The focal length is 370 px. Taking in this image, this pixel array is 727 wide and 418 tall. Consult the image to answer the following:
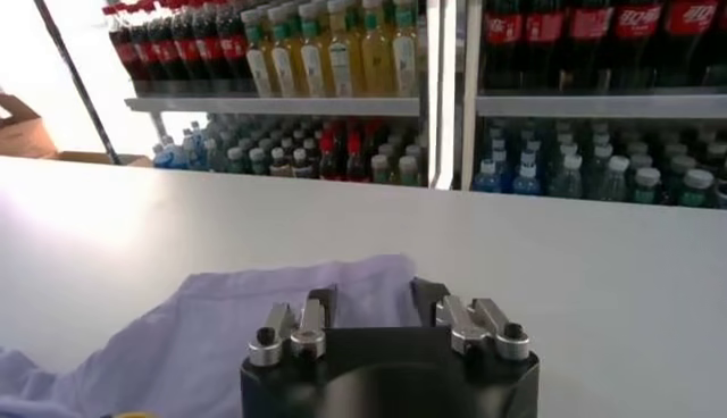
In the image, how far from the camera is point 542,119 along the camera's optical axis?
817 millimetres

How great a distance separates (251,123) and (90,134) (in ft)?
5.861

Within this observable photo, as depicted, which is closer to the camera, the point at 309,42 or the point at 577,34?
the point at 577,34

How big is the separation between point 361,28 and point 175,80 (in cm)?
51.3

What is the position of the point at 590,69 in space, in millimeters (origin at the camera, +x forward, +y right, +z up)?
(640, 386, 244)

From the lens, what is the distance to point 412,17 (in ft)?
2.344

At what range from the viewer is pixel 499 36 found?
25.65 inches

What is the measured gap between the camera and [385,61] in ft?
2.464

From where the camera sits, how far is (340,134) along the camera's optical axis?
35.29 inches

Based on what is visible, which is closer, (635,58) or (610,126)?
(635,58)

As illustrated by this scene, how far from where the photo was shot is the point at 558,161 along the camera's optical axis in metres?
0.727

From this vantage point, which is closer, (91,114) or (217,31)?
(217,31)

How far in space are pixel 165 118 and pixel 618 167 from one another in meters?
1.161

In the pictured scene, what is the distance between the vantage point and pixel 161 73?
953 mm

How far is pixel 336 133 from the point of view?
90.1 cm

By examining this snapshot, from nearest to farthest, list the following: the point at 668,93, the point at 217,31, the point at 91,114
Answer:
the point at 668,93
the point at 217,31
the point at 91,114

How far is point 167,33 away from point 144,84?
0.166m

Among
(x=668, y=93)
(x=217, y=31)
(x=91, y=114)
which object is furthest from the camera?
(x=91, y=114)

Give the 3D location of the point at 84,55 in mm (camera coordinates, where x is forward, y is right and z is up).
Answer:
(1864, -1430, 786)

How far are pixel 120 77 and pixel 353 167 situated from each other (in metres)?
1.703

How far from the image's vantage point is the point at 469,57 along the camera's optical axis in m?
0.668

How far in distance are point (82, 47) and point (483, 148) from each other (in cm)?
208.1

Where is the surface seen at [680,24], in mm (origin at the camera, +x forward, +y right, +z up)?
(582, 493, 293)
